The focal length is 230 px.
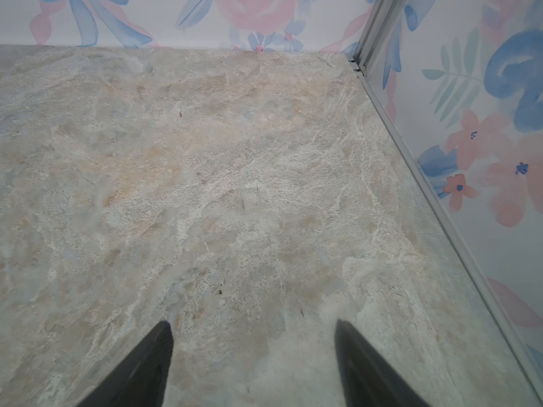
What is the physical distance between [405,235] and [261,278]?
17.4 cm

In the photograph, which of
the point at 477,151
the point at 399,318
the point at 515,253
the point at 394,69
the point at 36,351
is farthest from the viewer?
the point at 394,69

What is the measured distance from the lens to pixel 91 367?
0.169 m

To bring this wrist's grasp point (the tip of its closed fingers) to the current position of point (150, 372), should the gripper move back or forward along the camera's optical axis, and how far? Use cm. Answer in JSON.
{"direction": "back", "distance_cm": 2.1}

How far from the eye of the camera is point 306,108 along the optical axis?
0.362 m

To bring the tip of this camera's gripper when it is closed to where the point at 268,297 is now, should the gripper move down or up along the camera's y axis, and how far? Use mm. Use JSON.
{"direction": "down", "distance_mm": 34}

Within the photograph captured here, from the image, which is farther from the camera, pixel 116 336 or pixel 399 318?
pixel 399 318

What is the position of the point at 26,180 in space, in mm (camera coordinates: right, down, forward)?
(-271, -24, 231)

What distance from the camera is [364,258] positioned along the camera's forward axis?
25.3 centimetres

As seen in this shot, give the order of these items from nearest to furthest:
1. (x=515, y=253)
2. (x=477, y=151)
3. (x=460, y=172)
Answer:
(x=515, y=253) < (x=477, y=151) < (x=460, y=172)

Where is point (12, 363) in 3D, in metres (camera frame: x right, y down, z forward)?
(-0.201, 0.116, 0.161)

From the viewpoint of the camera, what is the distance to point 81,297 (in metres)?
0.190

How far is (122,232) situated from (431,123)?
0.453 metres

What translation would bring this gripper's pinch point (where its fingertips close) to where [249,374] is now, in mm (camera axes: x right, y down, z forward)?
(-10, 81, 92)

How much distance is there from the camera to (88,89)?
311 millimetres

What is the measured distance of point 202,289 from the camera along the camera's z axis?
0.211 metres

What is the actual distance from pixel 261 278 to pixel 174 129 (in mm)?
216

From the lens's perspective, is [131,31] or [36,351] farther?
[131,31]

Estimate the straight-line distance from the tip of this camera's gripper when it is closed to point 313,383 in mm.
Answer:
139

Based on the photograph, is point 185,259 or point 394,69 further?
point 394,69

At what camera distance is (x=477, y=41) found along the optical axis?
313 mm

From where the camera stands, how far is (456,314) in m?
0.241

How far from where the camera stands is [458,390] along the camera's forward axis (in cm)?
20.9

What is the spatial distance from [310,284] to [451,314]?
141 millimetres

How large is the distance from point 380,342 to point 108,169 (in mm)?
330

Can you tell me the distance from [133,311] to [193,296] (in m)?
0.052

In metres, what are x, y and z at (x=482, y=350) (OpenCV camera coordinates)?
(0.193, 0.127, 0.229)
